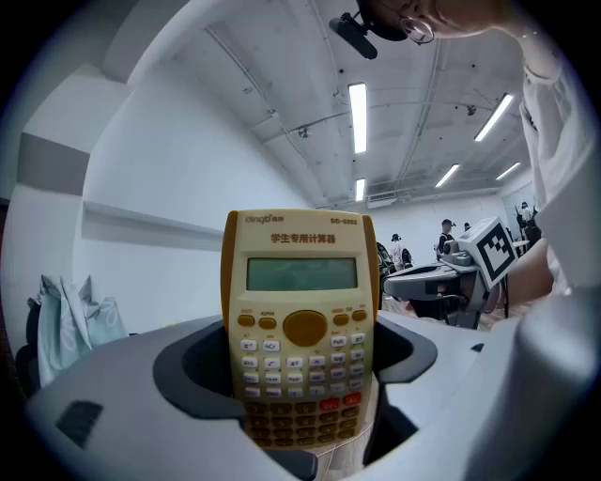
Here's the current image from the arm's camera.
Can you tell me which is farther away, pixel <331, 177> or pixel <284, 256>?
pixel <331, 177>
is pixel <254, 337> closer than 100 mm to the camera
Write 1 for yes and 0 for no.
1
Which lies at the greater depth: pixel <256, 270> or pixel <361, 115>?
pixel <361, 115>
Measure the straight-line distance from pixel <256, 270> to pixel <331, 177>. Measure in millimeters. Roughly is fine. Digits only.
4100
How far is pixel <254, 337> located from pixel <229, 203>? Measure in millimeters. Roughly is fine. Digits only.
1429
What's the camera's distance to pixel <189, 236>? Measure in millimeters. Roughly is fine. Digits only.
969
